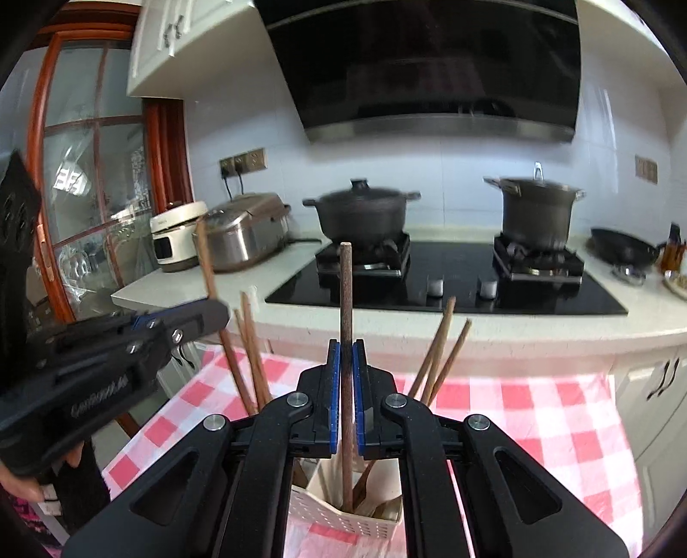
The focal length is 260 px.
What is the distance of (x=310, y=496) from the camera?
0.140 m

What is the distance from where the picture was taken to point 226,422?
66 mm

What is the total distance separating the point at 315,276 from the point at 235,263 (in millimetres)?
284

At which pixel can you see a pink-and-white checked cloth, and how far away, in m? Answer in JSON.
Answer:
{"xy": [537, 412], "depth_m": 0.297}

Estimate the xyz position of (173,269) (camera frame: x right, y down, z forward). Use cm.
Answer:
(-66.3, -5.5, 87.1)

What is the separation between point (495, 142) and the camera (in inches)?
27.46

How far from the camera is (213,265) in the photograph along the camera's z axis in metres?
0.761

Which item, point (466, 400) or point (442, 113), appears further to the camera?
point (442, 113)

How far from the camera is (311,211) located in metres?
1.009

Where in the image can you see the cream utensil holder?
(339, 517)

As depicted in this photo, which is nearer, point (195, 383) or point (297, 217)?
point (195, 383)

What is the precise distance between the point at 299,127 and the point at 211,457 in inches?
41.58

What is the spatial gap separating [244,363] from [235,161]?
0.904 metres

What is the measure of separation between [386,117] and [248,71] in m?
0.692

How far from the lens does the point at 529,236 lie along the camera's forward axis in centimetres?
49.1

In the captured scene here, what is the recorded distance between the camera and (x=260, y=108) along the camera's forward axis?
88.0 cm

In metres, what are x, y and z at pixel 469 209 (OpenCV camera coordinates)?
(0.434, -0.260, 0.825)

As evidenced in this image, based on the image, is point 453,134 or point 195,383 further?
point 453,134

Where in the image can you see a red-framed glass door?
(90, 172)

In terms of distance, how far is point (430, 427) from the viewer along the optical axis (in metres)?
0.066
